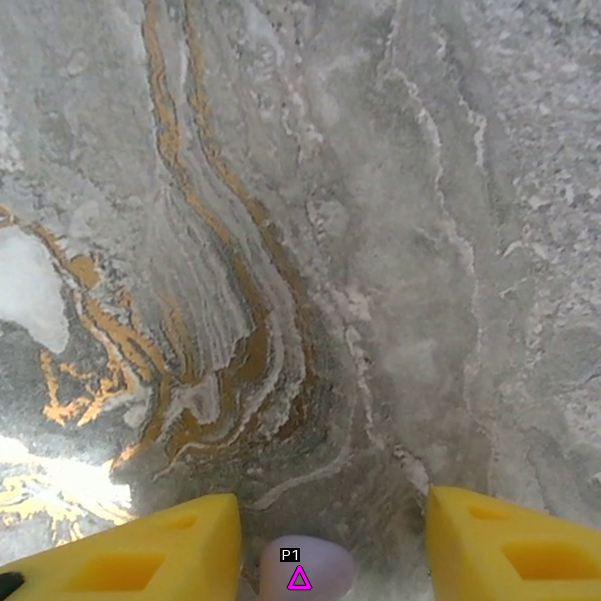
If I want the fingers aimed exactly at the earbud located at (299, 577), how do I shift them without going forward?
0.6 centimetres left and 0.6 centimetres down, roughly.
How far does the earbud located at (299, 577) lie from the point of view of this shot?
Estimated at 8.8 centimetres.
